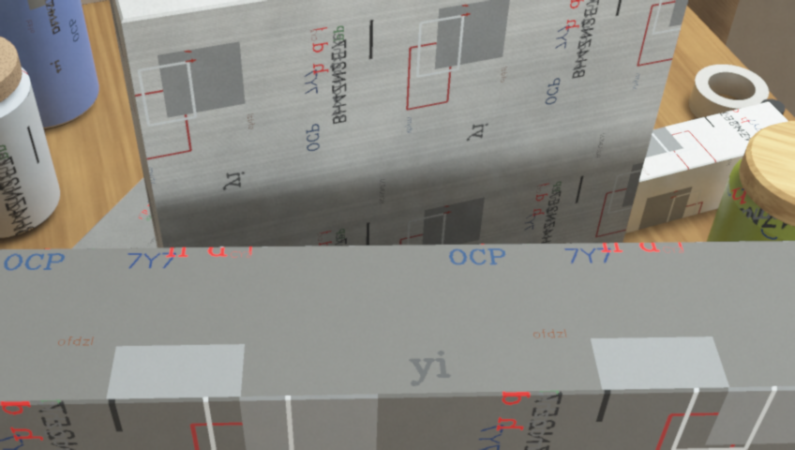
[request] Distance of the point at column 542, row 60 from the lens?
[A] 69cm
[B] 35cm
[C] 136cm
[reply] [B] 35cm
[request] Need depth of the point at column 336, row 392 from the camera.
[A] 57cm
[B] 27cm
[reply] [B] 27cm
[request] Which one's further back, the point at column 353, row 37 or the point at column 73, row 384?
[A] the point at column 73, row 384
[B] the point at column 353, row 37
[reply] [B] the point at column 353, row 37
[request] Depth reading at the point at column 53, row 317?
[A] 15cm
[B] 28cm
[C] 8cm
[reply] [B] 28cm
